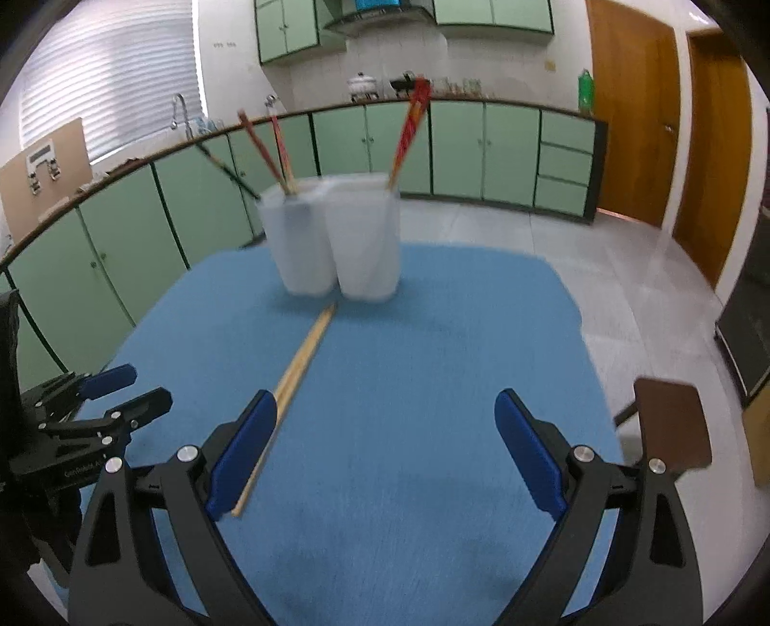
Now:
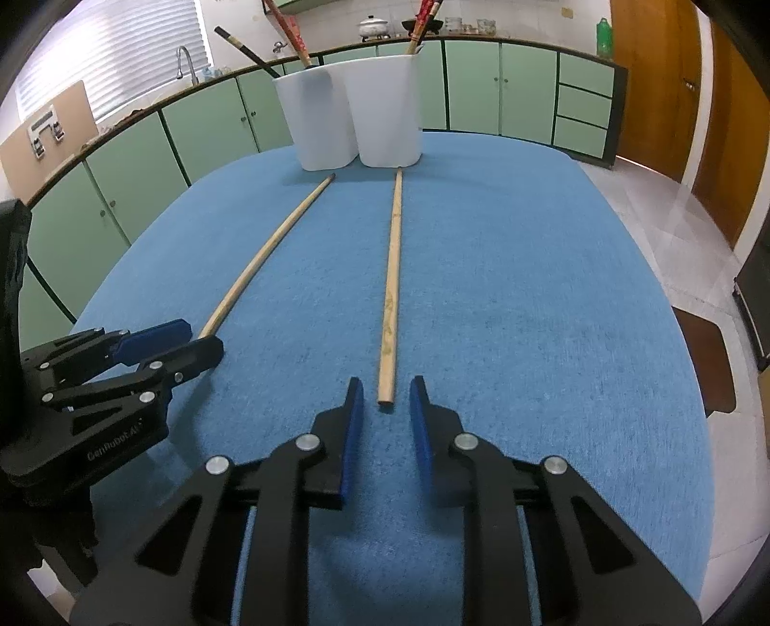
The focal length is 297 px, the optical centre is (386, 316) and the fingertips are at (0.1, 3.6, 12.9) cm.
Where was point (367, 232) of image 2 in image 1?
[347, 394]
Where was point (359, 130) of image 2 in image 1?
[339, 263]
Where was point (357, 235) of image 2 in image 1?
[338, 396]
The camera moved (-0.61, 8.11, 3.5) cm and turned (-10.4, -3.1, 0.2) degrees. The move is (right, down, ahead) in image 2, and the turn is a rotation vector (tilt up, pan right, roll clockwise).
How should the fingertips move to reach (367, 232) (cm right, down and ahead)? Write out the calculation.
Match in image 1: (347, 394)
Lens distortion: small
Corrected for the turn = (347, 394) rotated by (10.4, 3.1, -0.2) degrees = (364, 338)
Parallax in y = 338 − 232 = 106 px
Pixels from centre = 338 − 316 = 22 px
Depth = (focal length × move down − pixels from centre × move ahead) / parallax = (297 × 8.11 − 22 × 3.5) / 106 = (2408.67 − 77) / 106 = 2331.67 / 106 = 22.0 cm
Right of the camera ≈ -1.4 cm
Down from the camera ≈ -6.4 cm
From the fingertips = (right, down, depth) − fingertips = (-1.4, -6.4, 22.0) − (0.1, 3.6, 12.9) = (-1.5, -10.0, 9.1) cm
Between the fingers? no
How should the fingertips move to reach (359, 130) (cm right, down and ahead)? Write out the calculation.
Match in image 1: (339, 263)
Lens distortion: too large to triangulate
Estimated depth ≈ 26.3 cm
Right of the camera ≈ -2.8 cm
Down from the camera ≈ -19.3 cm
From the fingertips = (right, down, depth) − fingertips = (-2.8, -19.3, 26.3) − (0.1, 3.6, 12.9) = (-2.9, -22.9, 13.4) cm
Between the fingers? no
